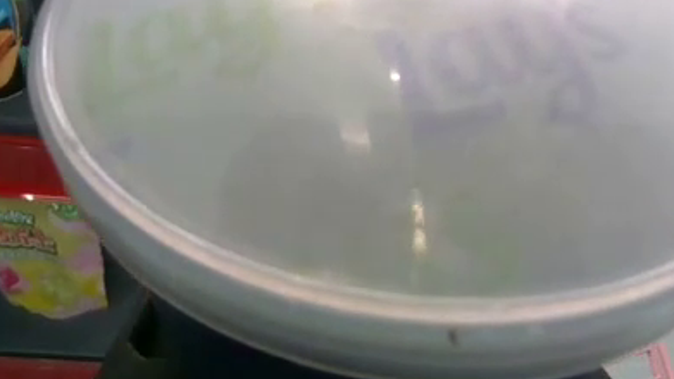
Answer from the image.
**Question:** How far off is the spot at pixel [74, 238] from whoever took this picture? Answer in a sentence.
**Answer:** The distance between the lens and the spot at pixel [74, 238] is 55.5cm.

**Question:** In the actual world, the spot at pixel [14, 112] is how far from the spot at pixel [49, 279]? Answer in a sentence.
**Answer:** The spot at pixel [49, 279] lies at a distance from the spot at pixel [14, 112] of about 35.4cm.

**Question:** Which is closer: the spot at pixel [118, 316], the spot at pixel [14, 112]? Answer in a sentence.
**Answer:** Comparing how far the spot at pixel [118, 316] and the spot at pixel [14, 112] are from the camera, the nearer is the spot at pixel [14, 112].

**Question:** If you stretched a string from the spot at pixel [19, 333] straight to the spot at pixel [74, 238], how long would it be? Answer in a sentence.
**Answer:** The spot at pixel [19, 333] and the spot at pixel [74, 238] are 17.3cm apart.

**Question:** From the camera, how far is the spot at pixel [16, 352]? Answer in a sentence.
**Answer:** The spot at pixel [16, 352] lies at roughly 61.6cm from the camera.

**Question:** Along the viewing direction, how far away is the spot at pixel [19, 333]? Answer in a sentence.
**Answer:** Looking through the camera, the spot at pixel [19, 333] is about 62.8cm away.

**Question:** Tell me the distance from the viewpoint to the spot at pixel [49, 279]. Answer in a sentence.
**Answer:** From the viewpoint of this photo, the spot at pixel [49, 279] is 59.6cm away.

